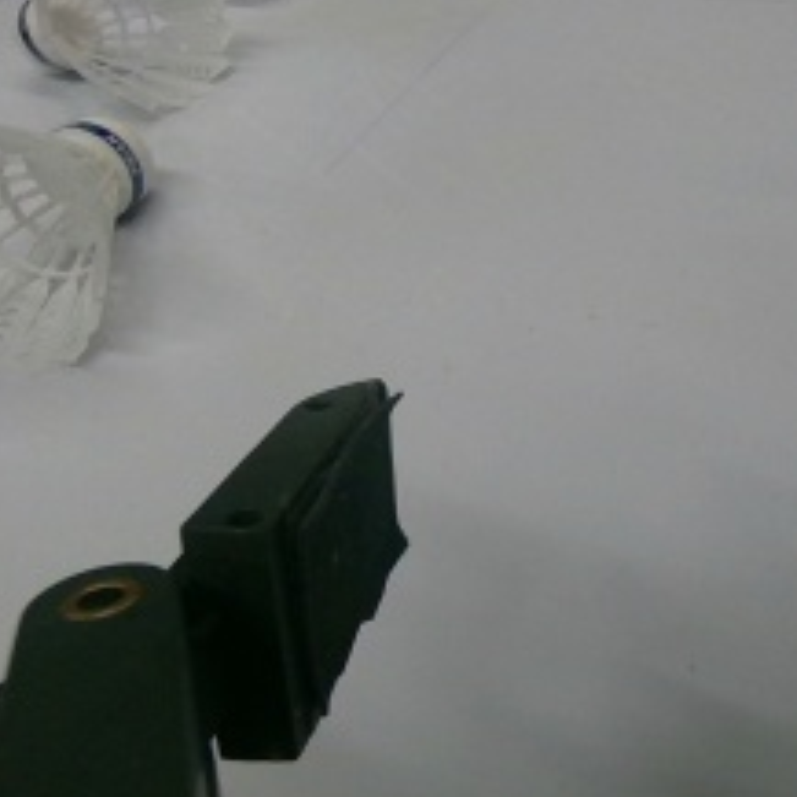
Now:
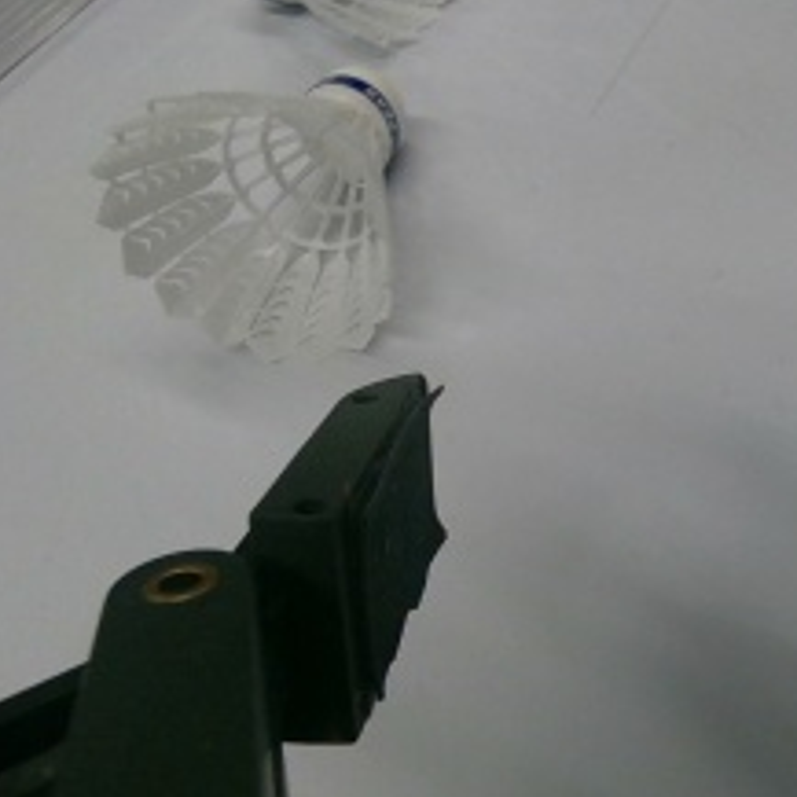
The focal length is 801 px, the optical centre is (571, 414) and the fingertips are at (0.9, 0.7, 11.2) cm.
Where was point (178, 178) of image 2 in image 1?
out of view
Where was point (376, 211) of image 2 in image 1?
[101, 240]
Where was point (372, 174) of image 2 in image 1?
[102, 208]
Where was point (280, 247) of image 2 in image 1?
[10, 273]
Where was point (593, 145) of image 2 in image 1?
[324, 197]
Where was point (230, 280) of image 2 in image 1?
out of view
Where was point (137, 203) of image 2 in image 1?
out of view
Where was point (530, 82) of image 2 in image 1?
[279, 145]
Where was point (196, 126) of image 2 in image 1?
out of view
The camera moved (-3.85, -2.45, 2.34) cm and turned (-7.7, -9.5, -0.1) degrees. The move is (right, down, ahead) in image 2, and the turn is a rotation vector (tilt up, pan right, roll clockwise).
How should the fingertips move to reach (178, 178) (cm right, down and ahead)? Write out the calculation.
In image 1: out of view, so can't triangulate
Estimated depth ~ 17.5 cm
Right of the camera = (x - centre x) * depth / focal length = (178 - 571) * 17.5 / 801 = -8.6 cm
Down from the camera = (y - centre y) * depth / focal length = (178 - 414) * 17.5 / 801 = -5.2 cm
Offset = (right, down, depth) - fingertips = (-8.6, -5.2, 17.5) - (0.9, 0.7, 11.2) = (-9.5, -5.9, 6.3) cm
If I closed now, would that point be between the fingertips? no
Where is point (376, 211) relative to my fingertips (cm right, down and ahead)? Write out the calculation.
In image 1: (101, 240)
Lens distortion: small
Corrected for the turn = (101, 240) rotated by (7.7, 9.5, 0.1) degrees = (252, 141)
Disparity in x = 252 - 376 = -124 px
Pixels from centre = 252 - 571 = -319 px
Depth = (focal length * move right - pixels from centre * move ahead) / disparity = (801 * (-3.85) - (-319) * 2.34) / (-124) = (-3083.85 - (-746.46)) / (-124) = -2337.39 / (-124) = 18.8 cm
Right of the camera = (x - centre x) * depth / focal length = (376 - 571) * 18.8 / 801 = -4.6 cm
Down from the camera = (y - centre y) * depth / focal length = (211 - 414) * 18.8 / 801 = -4.8 cm
Offset = (right, down, depth) - fingertips = (-4.6, -4.8, 18.8) - (0.9, 0.7, 11.2) = (-5.5, -5.5, 7.6) cm
If I closed now, would that point be between the fingertips? no
